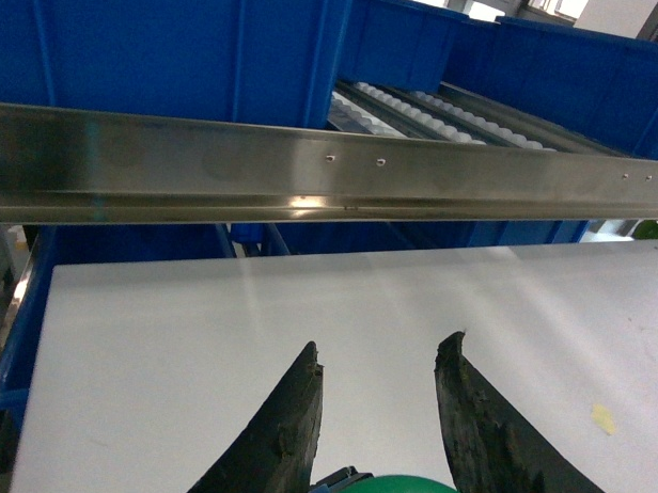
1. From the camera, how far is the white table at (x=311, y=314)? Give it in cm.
That's 45.8 cm.
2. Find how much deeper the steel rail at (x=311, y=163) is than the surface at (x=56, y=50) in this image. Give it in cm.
Estimated 10.3 cm.
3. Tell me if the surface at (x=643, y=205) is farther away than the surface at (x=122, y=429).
yes
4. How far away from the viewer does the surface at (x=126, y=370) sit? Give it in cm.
I'd estimate 36.2 cm.
